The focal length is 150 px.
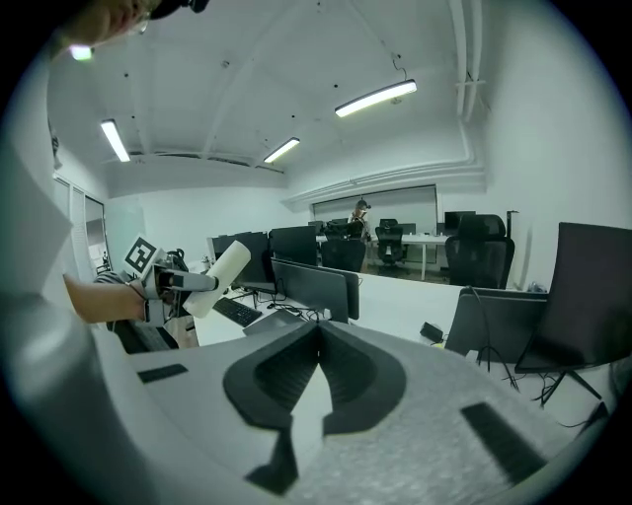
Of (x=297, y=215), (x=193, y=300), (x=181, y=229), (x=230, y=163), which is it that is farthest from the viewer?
(x=297, y=215)

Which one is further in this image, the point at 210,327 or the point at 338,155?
the point at 338,155

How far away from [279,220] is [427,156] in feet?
15.12

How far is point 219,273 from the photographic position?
250mm

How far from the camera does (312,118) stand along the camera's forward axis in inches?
102.65

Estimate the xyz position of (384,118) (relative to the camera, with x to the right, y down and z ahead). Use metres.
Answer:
(1.443, -2.793, 2.443)

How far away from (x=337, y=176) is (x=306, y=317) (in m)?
3.94

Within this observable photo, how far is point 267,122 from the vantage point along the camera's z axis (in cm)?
259.9

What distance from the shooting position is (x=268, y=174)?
485.1 centimetres

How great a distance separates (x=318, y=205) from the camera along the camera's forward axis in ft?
16.41

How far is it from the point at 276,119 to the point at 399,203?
11.054 ft

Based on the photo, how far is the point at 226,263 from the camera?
0.26 meters

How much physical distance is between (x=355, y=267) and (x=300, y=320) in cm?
92.7

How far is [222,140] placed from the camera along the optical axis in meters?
2.87

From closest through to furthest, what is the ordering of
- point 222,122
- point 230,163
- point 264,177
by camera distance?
point 222,122
point 230,163
point 264,177

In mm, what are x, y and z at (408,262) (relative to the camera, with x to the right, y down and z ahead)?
(2161, 341, 3225)

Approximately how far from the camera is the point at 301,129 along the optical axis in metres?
2.98

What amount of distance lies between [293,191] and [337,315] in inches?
203.88

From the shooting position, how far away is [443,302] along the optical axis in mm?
660

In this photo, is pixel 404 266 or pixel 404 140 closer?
pixel 404 140

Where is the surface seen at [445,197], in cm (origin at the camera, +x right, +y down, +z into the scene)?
(260.7, -103.4, 239.4)

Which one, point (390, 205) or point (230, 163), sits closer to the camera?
point (390, 205)

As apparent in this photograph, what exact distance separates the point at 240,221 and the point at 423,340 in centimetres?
474.3
